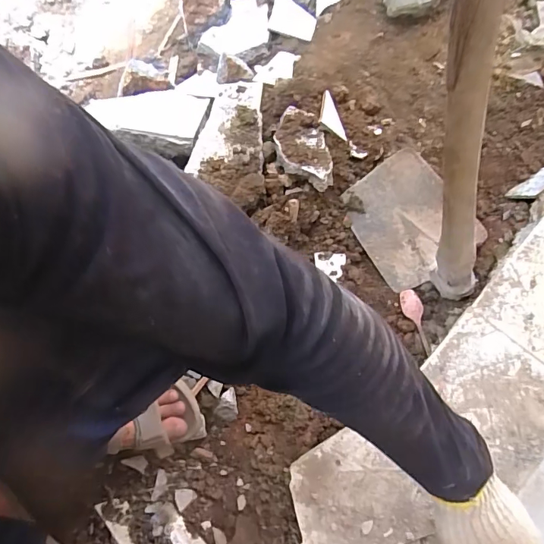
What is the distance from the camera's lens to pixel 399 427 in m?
0.320

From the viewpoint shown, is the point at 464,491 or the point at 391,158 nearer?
the point at 464,491

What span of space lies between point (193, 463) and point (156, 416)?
0.110 m

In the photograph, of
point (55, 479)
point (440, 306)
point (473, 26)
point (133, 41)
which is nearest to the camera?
point (473, 26)

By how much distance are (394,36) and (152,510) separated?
972 millimetres

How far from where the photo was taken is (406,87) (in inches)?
34.69

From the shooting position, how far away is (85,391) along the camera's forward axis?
11.98 inches

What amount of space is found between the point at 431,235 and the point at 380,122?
0.841ft

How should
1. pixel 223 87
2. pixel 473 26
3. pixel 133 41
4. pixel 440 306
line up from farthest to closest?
pixel 133 41 > pixel 223 87 > pixel 440 306 > pixel 473 26

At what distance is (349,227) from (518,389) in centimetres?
34.9

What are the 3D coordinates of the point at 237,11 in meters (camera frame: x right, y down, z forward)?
(-0.077, -0.556, 0.950)

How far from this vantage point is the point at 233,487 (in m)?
0.665

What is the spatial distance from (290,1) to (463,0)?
720mm

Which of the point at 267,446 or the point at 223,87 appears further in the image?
the point at 223,87

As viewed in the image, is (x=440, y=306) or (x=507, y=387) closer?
(x=507, y=387)

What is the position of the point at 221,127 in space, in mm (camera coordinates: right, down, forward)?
(-87, -240, 733)

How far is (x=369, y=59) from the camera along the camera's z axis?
88.8 cm

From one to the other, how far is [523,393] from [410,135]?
492mm

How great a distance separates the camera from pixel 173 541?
0.607 m

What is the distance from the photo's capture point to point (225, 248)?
226 mm

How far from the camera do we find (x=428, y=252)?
74.8cm

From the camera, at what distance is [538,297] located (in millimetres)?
657

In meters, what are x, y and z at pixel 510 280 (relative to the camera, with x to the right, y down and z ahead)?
(0.346, 0.014, 0.666)
